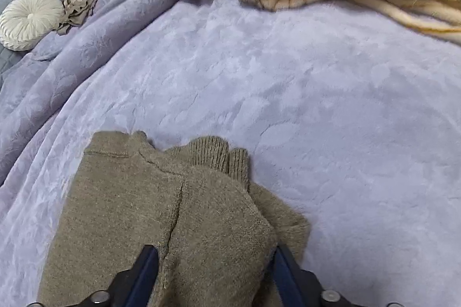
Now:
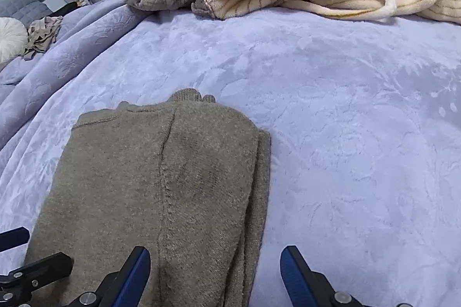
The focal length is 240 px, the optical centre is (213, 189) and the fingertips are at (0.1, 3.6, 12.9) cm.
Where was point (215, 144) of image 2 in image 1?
[224, 252]
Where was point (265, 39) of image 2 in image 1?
[327, 59]
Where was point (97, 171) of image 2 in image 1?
[97, 227]
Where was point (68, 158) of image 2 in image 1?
[72, 194]
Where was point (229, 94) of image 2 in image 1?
[271, 144]
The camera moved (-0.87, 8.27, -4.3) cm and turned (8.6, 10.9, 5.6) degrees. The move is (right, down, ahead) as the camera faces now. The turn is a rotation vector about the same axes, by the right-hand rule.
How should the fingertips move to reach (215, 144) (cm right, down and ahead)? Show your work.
In image 1: (224, 252)
Lens distortion: small
Corrected for the turn = (224, 252) rotated by (-8.6, -10.9, -5.6) degrees = (186, 294)
Disparity in y = 294 - 144 = 150 px
Pixels from centre = 294 - 189 = 105 px
Depth = (focal length · move down - pixels from centre · move ahead) / disparity = (240 · 8.27 - 105 · (-4.3)) / 150 = (1984.8 - (-451.5)) / 150 = 2436.3 / 150 = 16.2 cm
Right of the camera = (x - centre x) · depth / focal length = (215 - 213) · 16.2 / 240 = 0.1 cm
Down from the camera = (y - centre y) · depth / focal length = (144 - 189) · 16.2 / 240 = -3.0 cm
From the fingertips = (right, down, depth) - fingertips = (0.1, -3.0, 16.2) - (0.1, 3.6, 12.9) = (0.0, -6.6, 3.3) cm
Would the fingertips close on that exact spot? no
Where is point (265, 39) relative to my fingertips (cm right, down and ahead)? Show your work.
In image 1: (327, 59)
Lens distortion: too large to triangulate
Depth by eye ≈ 22.6 cm
Right of the camera ≈ 5.8 cm
Down from the camera ≈ -16.9 cm
From the fingertips = (right, down, depth) - fingertips = (5.8, -16.9, 22.6) - (0.1, 3.6, 12.9) = (5.7, -20.5, 9.7) cm
Would the fingertips close on that exact spot? no
